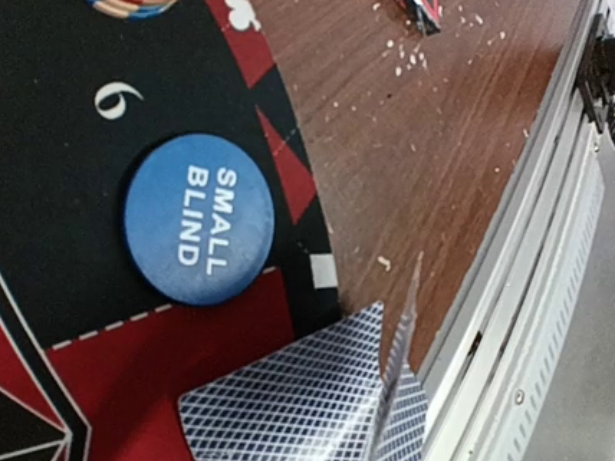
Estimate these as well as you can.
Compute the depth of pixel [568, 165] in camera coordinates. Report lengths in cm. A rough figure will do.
36

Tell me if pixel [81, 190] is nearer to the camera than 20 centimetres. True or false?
true

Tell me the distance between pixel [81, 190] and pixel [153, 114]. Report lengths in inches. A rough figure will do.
1

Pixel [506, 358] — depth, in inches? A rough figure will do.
11

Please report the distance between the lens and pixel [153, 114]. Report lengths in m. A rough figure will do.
0.13

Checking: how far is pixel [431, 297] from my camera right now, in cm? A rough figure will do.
22

